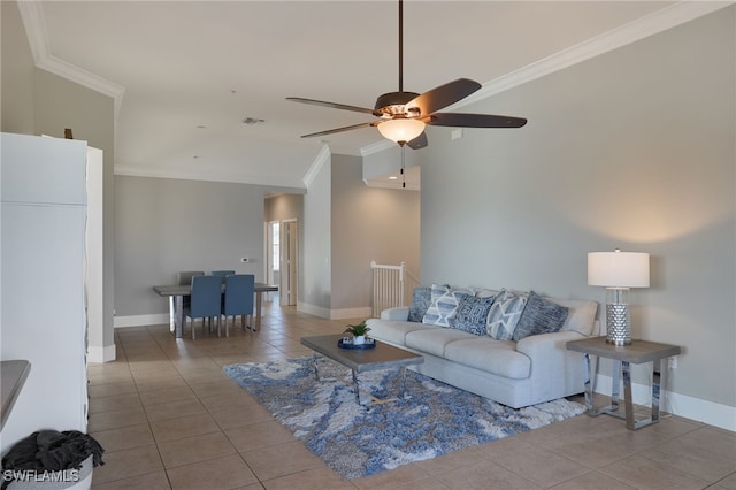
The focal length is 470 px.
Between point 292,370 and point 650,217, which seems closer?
point 650,217

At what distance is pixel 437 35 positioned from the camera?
395 cm

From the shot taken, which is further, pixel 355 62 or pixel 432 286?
pixel 432 286

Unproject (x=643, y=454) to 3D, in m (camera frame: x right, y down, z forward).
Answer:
(1.75, 1.33, 2.97)

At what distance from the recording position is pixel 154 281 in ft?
26.9

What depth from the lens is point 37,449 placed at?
215 cm

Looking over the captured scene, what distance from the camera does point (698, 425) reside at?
345 centimetres

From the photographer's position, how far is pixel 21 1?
335 centimetres

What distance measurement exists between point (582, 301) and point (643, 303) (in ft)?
1.61

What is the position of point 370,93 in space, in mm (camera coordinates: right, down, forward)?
(33, -1756, 5434)

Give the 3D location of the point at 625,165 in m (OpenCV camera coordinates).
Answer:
(2.20, -0.69, 4.01)

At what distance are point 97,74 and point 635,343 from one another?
5712 millimetres

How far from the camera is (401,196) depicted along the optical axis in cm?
916

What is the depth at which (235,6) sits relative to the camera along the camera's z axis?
3.47m

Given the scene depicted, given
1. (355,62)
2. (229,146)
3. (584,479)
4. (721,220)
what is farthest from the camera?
(229,146)

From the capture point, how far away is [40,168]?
223 centimetres

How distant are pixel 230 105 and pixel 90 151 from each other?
5.64 ft

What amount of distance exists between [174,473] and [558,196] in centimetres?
396

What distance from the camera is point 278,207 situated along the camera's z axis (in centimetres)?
1112

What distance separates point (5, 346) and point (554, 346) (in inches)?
145

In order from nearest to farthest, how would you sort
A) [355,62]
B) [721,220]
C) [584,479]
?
1. [584,479]
2. [721,220]
3. [355,62]

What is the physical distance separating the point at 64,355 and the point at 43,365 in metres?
0.09

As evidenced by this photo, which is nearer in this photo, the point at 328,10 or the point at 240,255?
the point at 328,10
